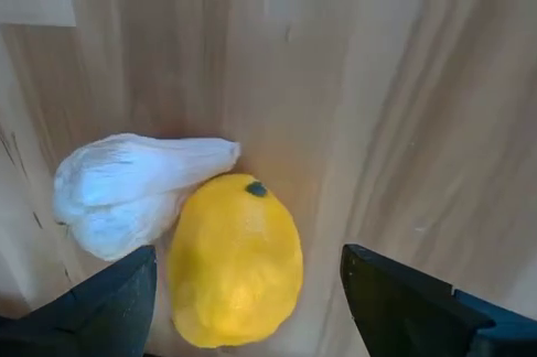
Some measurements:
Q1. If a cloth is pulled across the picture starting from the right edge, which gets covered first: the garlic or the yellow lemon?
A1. The yellow lemon.

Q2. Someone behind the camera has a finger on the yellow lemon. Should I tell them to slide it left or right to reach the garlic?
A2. Left.

